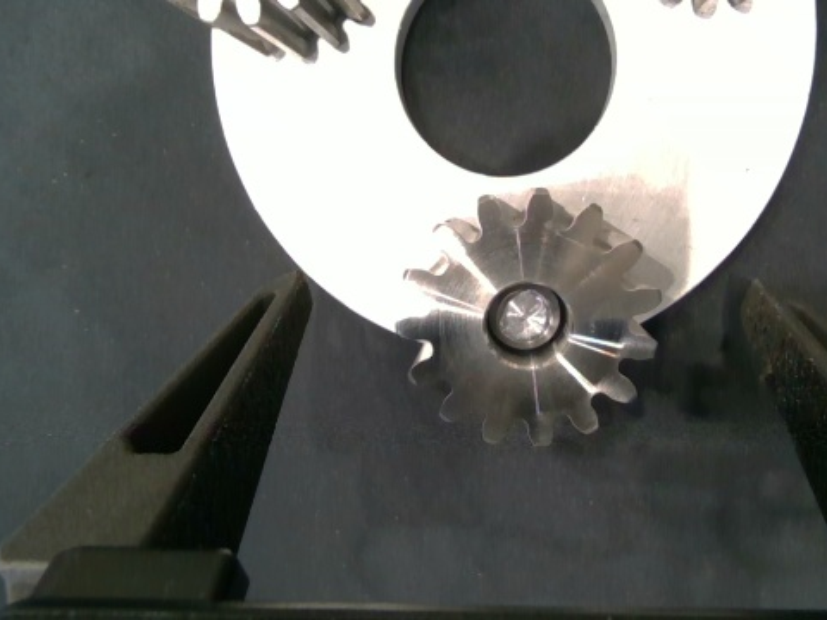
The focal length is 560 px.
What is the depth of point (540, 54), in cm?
13.3
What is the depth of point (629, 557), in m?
0.158
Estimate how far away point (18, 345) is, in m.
0.156
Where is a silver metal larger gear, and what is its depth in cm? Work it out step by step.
Pixel: (528, 329)
Endpoints: (517, 418), (542, 189)
Size in the image = √((542 - 517)² + (418 - 189)²) = 230 px
True size ≈ 4.3 cm
Distance = focal length · true size / size in the image = 560 · 4.3 / 230 = 10.5 cm
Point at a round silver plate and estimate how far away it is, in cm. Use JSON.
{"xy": [677, 164], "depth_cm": 13.1}
